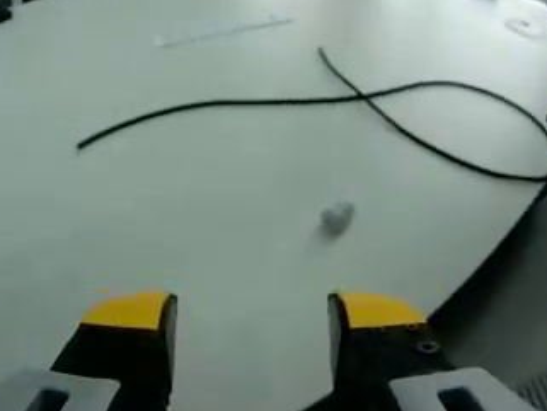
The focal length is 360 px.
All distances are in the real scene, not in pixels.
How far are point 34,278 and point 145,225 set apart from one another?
4.59 inches

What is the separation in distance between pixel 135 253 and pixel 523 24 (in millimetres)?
1292

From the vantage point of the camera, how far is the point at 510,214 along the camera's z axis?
34.9 cm

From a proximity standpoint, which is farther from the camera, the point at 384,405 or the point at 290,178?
the point at 290,178

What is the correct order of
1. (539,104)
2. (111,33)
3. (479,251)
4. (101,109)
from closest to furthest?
1. (479,251)
2. (101,109)
3. (539,104)
4. (111,33)

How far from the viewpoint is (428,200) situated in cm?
35.8

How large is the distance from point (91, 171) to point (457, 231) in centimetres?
38.8

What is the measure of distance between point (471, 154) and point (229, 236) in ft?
1.052

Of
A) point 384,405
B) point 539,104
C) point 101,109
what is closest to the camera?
point 384,405

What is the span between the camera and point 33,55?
0.535m

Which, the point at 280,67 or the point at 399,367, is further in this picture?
the point at 280,67

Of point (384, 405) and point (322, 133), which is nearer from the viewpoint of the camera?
point (384, 405)

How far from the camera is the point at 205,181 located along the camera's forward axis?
36.0cm

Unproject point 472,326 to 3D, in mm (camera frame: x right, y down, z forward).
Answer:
(169, 111, 265)

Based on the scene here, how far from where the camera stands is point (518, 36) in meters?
0.782

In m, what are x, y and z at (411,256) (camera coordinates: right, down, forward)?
(0.125, 0.050, 0.312)

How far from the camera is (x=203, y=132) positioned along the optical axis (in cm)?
41.1

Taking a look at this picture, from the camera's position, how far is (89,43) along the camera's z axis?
1.866 feet

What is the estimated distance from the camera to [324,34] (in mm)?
628

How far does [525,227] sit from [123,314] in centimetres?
40.9

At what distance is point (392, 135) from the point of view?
0.429 metres

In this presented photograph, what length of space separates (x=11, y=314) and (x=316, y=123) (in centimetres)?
39.2

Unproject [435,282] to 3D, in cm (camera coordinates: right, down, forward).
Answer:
(14.3, 7.3, 29.5)
